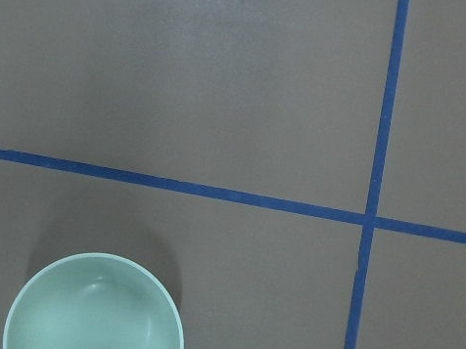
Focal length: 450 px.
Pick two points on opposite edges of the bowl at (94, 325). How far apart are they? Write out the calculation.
Physical span ≈ 13.2 cm
Opposite edges: (6, 323), (180, 323)
Apparent span = 180 - 6 = 174 px
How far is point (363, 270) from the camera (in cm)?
39.5
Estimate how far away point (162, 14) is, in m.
0.411
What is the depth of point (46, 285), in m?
0.356
